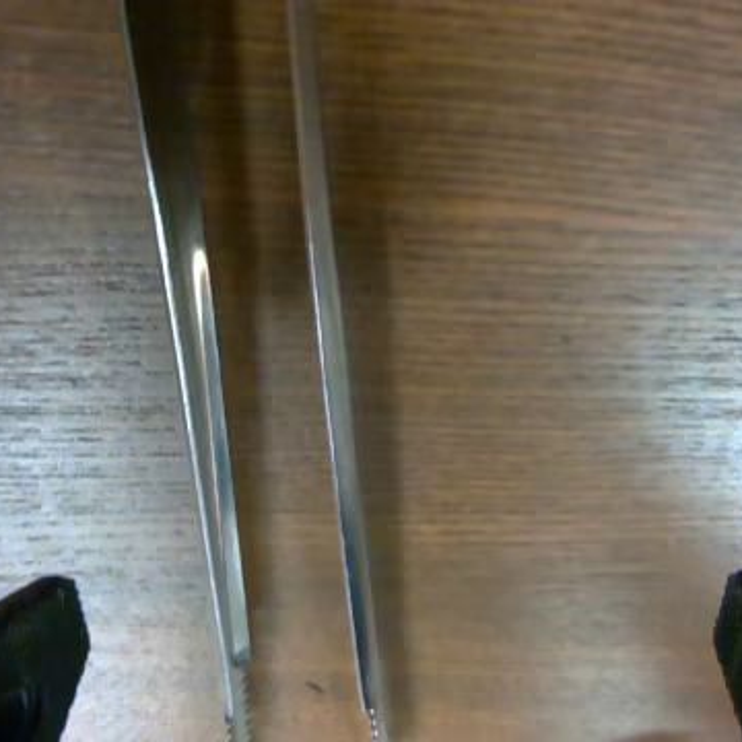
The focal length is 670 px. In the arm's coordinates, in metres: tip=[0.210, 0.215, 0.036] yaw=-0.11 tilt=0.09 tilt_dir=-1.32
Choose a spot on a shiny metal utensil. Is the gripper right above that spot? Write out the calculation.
Shiny metal utensil: at (149, 31)
Going straight down, the gripper lands at: (395, 415)
Error right in the picture: about -0.037 m
Error up in the picture: about 0.070 m
Picture right, in the arm's axes = (cos(yaw), sin(yaw)) = (cos(-0.11), sin(-0.11)) = (0.994, -0.110)
Picture up, in the arm's axes = (-sin(yaw), cos(yaw)) = (0.110, 0.994)
Move = error right * picture right + error up * picture up = -0.037 * (0.994, -0.110) + 0.070 * (0.110, 0.994) = (-0.029, 0.074) m
New position = tip + move = (0.210, 0.215) + (-0.029, 0.074) = (0.181, 0.289) m
Length of the move = sqrt((-0.029)^2 + 0.074^2) = 0.079 m
Lined up (within 0.02 m)? 0.079 >= 0.02, so no
